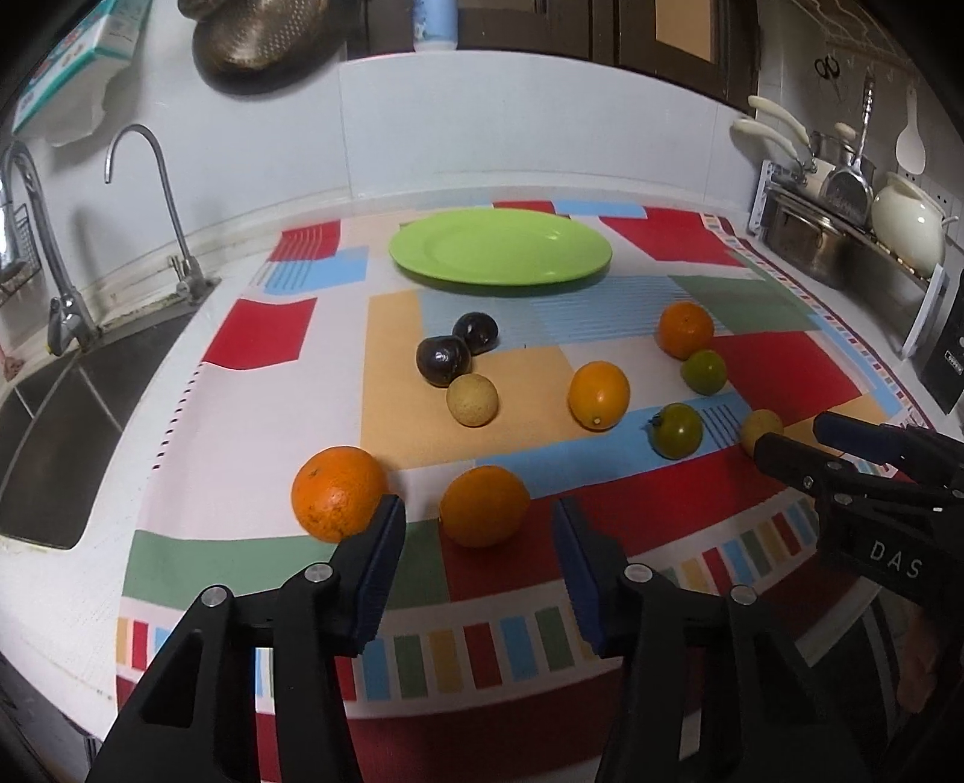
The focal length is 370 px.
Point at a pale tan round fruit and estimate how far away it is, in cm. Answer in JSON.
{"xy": [470, 398], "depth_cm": 17.9}
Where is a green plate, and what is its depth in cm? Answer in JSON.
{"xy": [463, 246], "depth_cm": 35.7}
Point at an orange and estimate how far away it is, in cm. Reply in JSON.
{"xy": [339, 488], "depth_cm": 12.8}
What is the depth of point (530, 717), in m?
0.095
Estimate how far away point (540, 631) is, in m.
0.118
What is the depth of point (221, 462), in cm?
17.2
